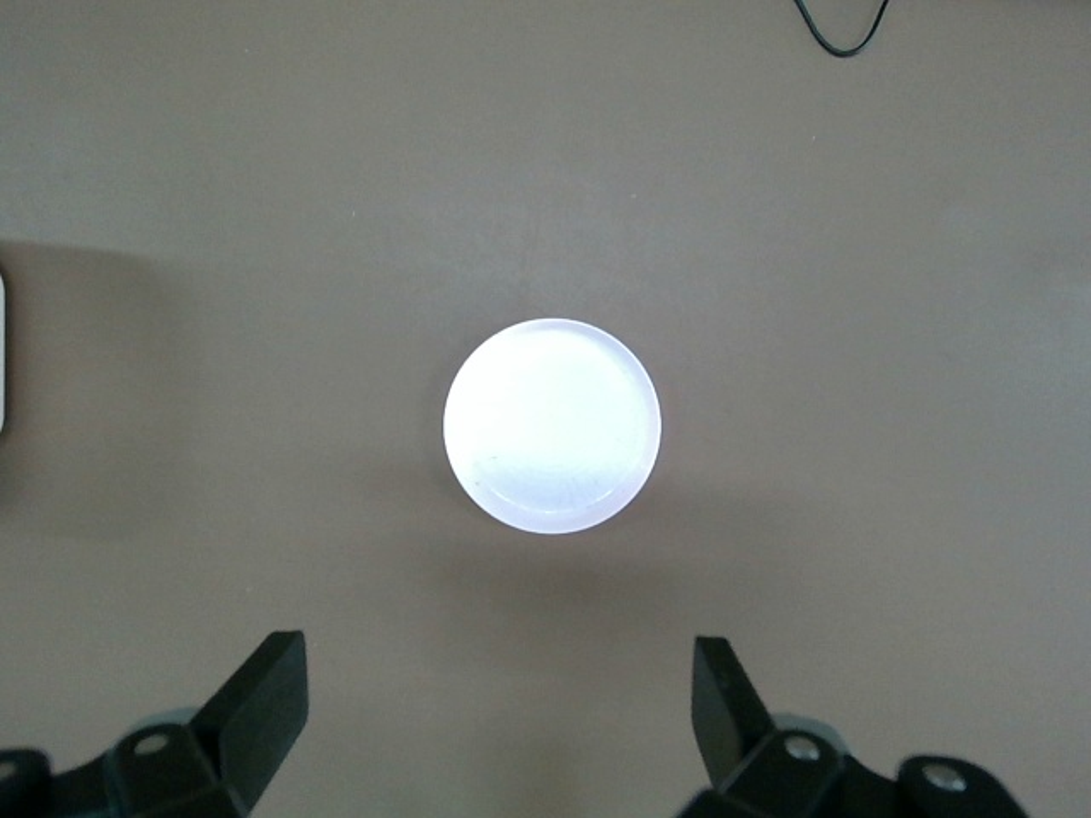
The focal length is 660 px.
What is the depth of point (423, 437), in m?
0.581
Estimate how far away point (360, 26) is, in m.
0.548
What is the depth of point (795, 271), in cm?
56.5
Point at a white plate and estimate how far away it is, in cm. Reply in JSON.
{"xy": [554, 428], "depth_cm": 57.2}
